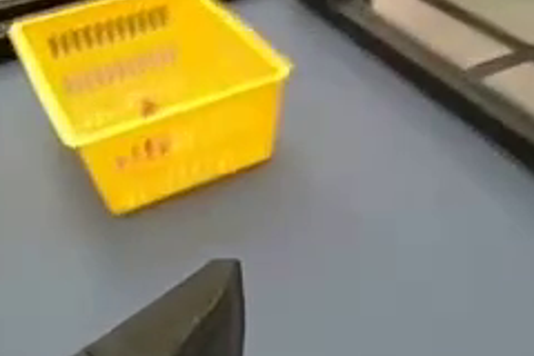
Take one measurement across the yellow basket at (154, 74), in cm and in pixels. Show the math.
Actual size ≈ 11.1 cm
Edge pixels: (52, 124), (265, 44)
Size in pixels = √((265 − 52)² + (124 − 44)²) = 228 px
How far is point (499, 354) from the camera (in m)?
0.282
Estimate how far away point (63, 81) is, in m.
0.440
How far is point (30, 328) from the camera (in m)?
0.308
